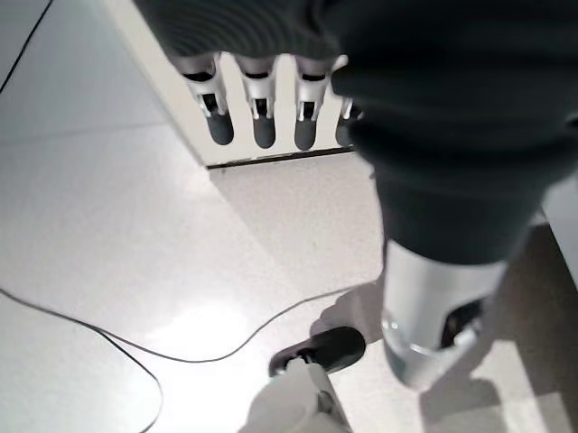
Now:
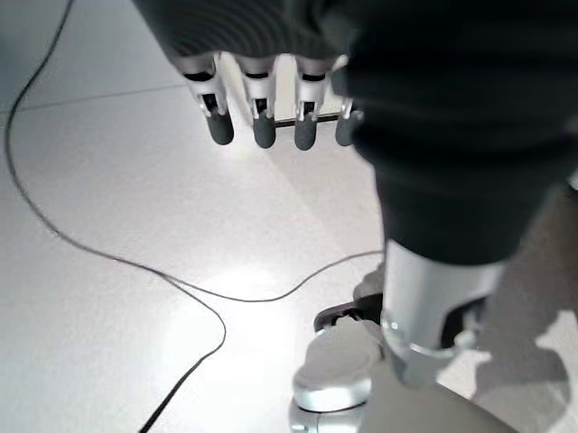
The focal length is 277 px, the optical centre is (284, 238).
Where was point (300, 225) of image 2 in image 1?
[253, 263]
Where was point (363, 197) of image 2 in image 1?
[313, 233]
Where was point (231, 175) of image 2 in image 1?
[182, 216]
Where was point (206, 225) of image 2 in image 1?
[155, 268]
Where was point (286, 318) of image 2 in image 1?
[241, 365]
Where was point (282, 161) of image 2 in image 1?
[235, 200]
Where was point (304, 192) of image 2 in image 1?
[256, 231]
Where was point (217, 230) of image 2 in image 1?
[167, 273]
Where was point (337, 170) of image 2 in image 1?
[287, 208]
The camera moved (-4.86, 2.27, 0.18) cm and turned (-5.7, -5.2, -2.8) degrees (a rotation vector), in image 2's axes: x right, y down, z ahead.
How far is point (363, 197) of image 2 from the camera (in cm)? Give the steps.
In image 1: (313, 233)
Lens distortion: small
Corrected for the turn = (313, 233) rotated by (5.7, 5.2, 2.8) degrees = (340, 207)
Shift in x = 340 - 363 = -23 px
Pixels from centre = 340 - 284 = 56 px
Depth = (focal length · move right - pixels from centre · move ahead) / shift = (277 · (-4.86) - 56 · 0.18) / (-23) = (-1346.22 - 10.08) / (-23) = -1356.3 / (-23) = 59.0 cm
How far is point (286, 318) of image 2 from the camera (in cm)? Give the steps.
In image 1: (241, 365)
Lens distortion: small
Corrected for the turn = (241, 365) rotated by (5.7, 5.2, 2.8) degrees = (262, 330)
Shift in x = 262 - 286 = -24 px
Pixels from centre = 262 - 284 = -22 px
Depth = (focal length · move right - pixels from centre · move ahead) / shift = (277 · (-4.86) - (-22) · 0.18) / (-24) = (-1346.22 - (-3.96)) / (-24) = -1342.26 / (-24) = 55.9 cm
